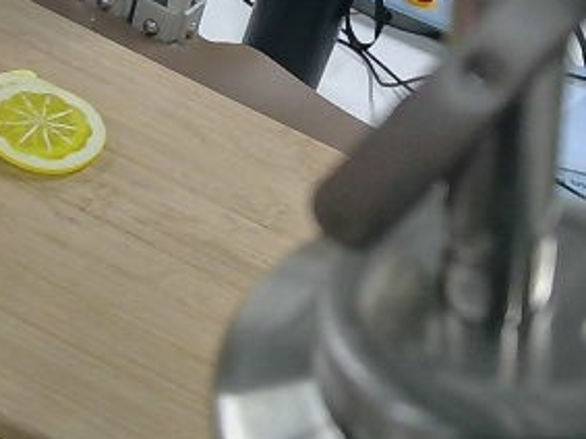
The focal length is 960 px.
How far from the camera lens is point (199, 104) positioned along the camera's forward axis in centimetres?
52.6

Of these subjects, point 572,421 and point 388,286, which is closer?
point 572,421

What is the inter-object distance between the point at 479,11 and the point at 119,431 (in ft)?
0.92

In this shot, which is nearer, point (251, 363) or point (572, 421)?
point (572, 421)

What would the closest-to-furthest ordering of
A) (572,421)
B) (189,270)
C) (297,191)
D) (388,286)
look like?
1. (572,421)
2. (388,286)
3. (189,270)
4. (297,191)

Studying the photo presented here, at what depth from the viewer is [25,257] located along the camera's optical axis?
415 millimetres

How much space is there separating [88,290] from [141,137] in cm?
10.7

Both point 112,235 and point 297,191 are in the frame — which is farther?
point 297,191

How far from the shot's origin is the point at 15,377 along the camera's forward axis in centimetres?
37.2

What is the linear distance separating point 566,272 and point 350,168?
4.2 cm

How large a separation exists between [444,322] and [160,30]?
18.15 inches

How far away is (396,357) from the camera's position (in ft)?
0.47

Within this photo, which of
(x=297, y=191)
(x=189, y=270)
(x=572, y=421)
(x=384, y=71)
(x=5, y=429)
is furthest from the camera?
(x=384, y=71)

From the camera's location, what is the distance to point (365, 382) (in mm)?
140

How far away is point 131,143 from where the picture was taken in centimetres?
48.6

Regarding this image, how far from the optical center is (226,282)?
43.7 cm

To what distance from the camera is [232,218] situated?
1.538 ft

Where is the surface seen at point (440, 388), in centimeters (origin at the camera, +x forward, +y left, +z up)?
(13.6, -2.1, -2.4)

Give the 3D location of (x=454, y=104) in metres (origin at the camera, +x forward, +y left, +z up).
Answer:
(0.123, -0.021, 0.015)

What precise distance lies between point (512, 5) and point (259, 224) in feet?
1.18

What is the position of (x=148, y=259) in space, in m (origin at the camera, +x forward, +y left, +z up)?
(0.434, 0.063, -0.017)

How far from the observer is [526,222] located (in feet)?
0.45

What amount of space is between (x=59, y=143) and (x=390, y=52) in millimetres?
477
